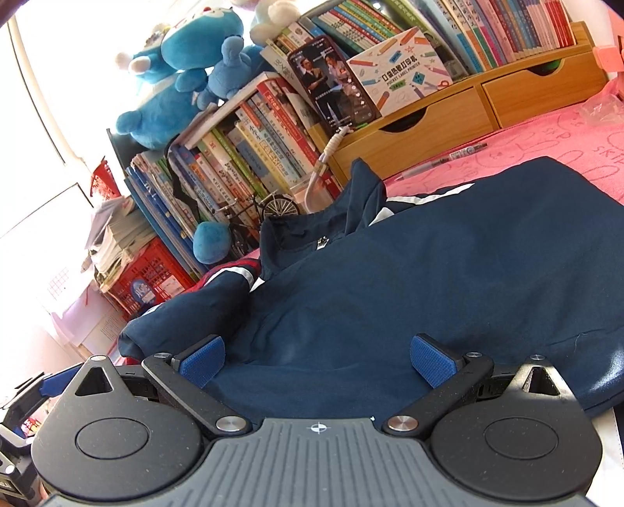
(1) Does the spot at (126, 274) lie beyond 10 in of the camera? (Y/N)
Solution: Y
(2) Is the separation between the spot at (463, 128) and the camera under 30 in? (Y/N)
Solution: Y
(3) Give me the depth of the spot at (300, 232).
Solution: From the lens, the spot at (300, 232) is about 15.4 in away.
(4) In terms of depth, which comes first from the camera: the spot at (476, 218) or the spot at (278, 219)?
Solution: In this photo, of the spot at (476, 218) and the spot at (278, 219), the one closer to the camera is the spot at (476, 218).
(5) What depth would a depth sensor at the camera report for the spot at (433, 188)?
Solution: From the lens, the spot at (433, 188) is about 12.2 in away.
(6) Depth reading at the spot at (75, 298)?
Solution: Along the camera's viewing axis, the spot at (75, 298) is 22.5 in out.
